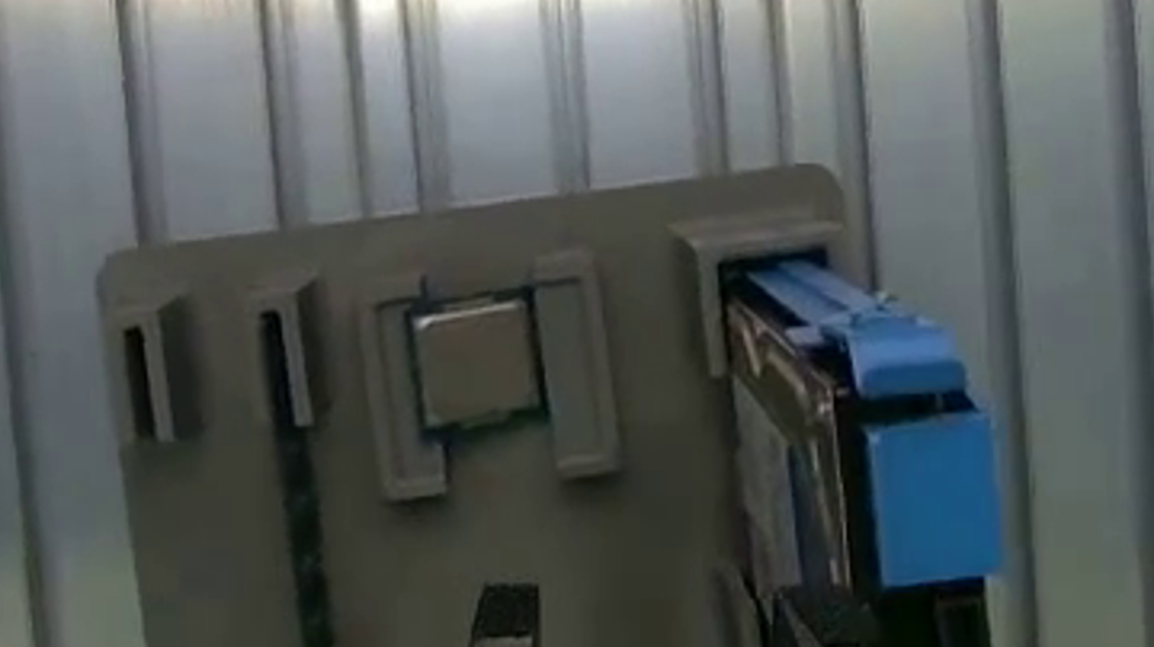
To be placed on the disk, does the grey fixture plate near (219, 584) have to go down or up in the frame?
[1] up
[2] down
1
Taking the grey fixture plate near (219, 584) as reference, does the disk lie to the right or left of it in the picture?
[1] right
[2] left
1
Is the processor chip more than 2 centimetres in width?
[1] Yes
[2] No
1
